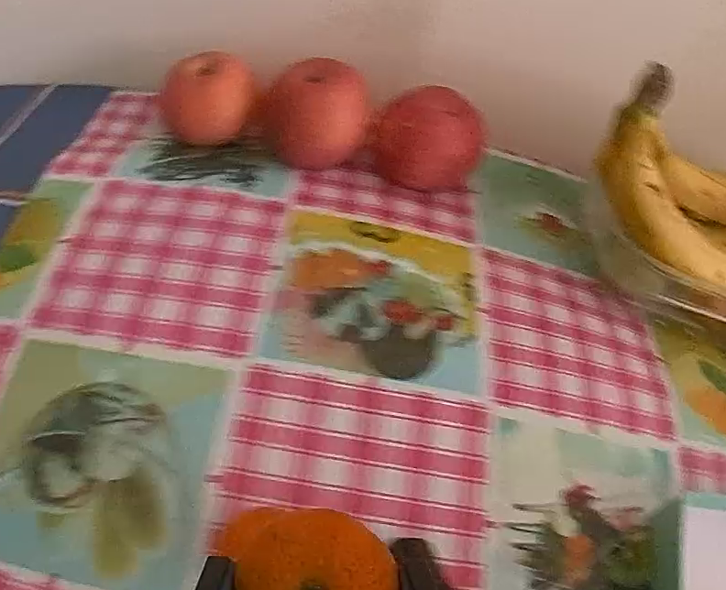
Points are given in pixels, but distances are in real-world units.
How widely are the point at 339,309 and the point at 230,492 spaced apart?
116mm

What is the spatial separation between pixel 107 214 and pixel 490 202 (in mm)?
263

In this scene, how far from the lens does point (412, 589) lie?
0.093m

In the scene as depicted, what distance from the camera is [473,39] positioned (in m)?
0.399

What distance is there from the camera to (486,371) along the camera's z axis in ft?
0.963

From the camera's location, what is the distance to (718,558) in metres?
0.245

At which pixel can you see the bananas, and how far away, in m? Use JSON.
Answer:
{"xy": [699, 209], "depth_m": 0.339}

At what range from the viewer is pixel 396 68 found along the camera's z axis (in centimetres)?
42.3

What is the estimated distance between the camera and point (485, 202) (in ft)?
1.331

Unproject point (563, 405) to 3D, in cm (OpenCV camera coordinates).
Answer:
(11.0, 5.6, 28.9)

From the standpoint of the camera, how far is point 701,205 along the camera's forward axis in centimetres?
33.7

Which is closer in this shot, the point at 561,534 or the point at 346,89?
the point at 561,534

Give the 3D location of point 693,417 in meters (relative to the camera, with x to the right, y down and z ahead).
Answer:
(0.209, 0.064, 0.304)

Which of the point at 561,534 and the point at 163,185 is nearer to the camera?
the point at 561,534

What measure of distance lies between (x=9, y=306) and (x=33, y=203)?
0.088 m

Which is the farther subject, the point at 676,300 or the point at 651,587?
the point at 676,300

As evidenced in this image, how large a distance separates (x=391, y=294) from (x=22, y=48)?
0.403 meters

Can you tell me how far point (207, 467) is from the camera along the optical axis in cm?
23.3
